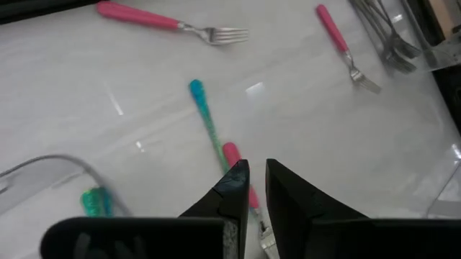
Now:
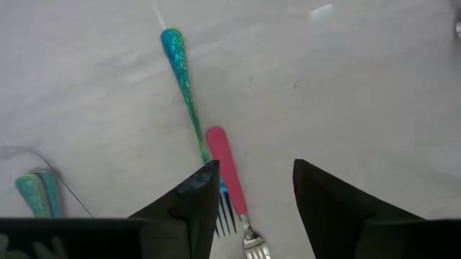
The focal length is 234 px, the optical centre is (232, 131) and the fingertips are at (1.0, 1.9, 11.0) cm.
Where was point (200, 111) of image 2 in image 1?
[218, 133]
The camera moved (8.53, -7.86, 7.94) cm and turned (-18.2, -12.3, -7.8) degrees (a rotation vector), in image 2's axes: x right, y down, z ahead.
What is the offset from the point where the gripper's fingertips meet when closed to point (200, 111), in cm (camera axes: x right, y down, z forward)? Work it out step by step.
Same point in image 1: (218, 133)
Lens distortion: small
With the camera's turn undone = (218, 133) rotated by (18.2, 12.3, 7.8) degrees = (275, 57)
Shift in x = 275 - 200 = 75 px
Pixels from centre = 275 - 232 = 43 px
Depth = (focal length * move right - pixels from centre * move ahead) / shift = (234 * 8.53 - 43 * 7.94) / 75 = (1996.02 - 341.42) / 75 = 1654.6 / 75 = 22.1 cm
Right of the camera = (x - centre x) * depth / focal length = (200 - 232) * 22.1 / 234 = -3.0 cm
Down from the camera = (y - centre y) * depth / focal length = (111 - 131) * 22.1 / 234 = -1.9 cm
From the fingertips = (right, down, depth) - fingertips = (-3.0, -1.9, 22.1) - (1.0, 1.9, 11.0) = (-4.0, -3.8, 11.1) cm
Between the fingers? no
